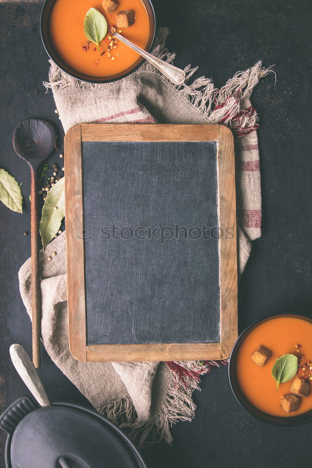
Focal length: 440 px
Prompt: Between the wooden spoon seen at x=33, y=154 and the burlap cloth with fringe seen at x=148, y=104, what's the distance? Measure in cm.
Response: about 15.4 cm

Prompt: Estimate how far the slate chalkboard seen at x=149, y=242 lies from the wooden spoon handle seen at x=34, y=269 in the physical scene. Measure in cm.
Response: about 14.3 cm

Prompt: distance camera the slate chalkboard seen at x=149, y=242
Measure in cm.
Response: about 51.3 cm

Prompt: If I'm looking through this camera, how far away is the wooden spoon handle seen at x=34, y=269? Measure in cm.
Response: about 52.8 cm

